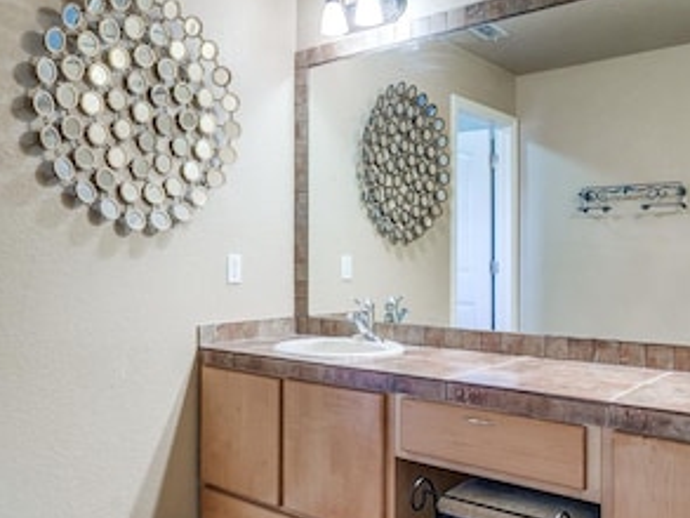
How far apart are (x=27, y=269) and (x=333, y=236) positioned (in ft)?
4.08

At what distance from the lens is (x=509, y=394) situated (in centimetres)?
185

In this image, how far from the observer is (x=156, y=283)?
2.55 m

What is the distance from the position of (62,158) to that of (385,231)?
129 centimetres

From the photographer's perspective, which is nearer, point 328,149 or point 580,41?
point 580,41

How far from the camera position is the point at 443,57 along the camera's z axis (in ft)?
8.62

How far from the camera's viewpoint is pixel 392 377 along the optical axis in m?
2.10

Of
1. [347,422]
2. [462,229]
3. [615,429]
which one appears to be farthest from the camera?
[462,229]

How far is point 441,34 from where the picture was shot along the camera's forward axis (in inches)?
101

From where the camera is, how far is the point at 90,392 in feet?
7.77

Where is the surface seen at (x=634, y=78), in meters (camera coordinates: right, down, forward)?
(0.92, -0.58, 2.21)

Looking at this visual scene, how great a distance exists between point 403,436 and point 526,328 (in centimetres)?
65

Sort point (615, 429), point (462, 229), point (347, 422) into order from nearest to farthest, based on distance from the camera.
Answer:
point (615, 429), point (347, 422), point (462, 229)

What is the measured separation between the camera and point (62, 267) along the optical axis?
89.5 inches

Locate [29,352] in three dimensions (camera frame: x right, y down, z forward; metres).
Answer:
(-1.01, 0.30, 2.20)

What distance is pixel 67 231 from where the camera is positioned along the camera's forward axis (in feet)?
7.49

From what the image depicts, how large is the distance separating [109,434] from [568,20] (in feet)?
6.93

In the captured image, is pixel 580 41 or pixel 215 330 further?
pixel 215 330

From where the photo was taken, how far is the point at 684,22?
2.09m

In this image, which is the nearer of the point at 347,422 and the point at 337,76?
the point at 347,422

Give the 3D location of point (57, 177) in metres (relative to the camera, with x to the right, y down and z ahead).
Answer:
(-0.94, -0.27, 2.23)

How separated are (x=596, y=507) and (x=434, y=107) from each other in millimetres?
1553

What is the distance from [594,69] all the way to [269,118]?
1313mm
